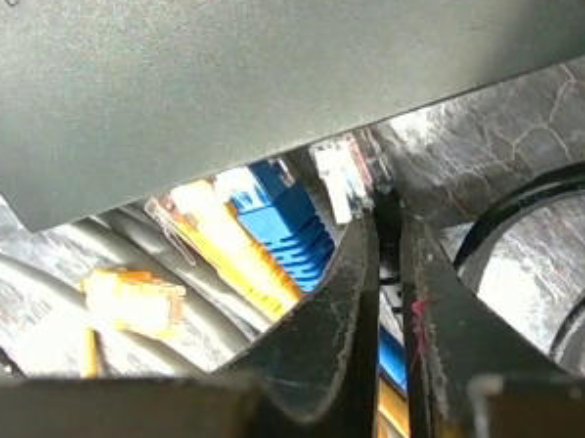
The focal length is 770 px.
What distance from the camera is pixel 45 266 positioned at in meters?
0.275

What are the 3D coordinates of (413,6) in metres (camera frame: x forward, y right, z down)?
(0.096, 0.016, -0.027)

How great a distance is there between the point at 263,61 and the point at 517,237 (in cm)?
5.9

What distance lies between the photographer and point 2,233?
0.280 meters

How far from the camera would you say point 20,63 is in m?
0.159

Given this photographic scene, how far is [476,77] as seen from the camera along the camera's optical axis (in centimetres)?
9.7

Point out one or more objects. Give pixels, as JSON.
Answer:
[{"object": "clear plug", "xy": [347, 175]}]

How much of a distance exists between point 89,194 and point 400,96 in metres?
0.089

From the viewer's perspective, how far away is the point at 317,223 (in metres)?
0.160

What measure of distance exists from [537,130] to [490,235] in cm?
2.4

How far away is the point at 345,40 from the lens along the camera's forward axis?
0.106 metres

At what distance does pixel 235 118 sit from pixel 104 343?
173 millimetres

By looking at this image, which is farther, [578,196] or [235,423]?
[578,196]

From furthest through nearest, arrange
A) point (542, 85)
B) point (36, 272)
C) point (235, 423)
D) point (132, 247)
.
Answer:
point (36, 272), point (132, 247), point (542, 85), point (235, 423)

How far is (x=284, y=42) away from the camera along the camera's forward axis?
0.369 feet

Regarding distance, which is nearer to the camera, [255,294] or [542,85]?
[542,85]

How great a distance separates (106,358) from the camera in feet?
0.952

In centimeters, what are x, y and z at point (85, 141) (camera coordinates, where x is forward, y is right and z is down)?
(16.1, -4.1, -1.6)
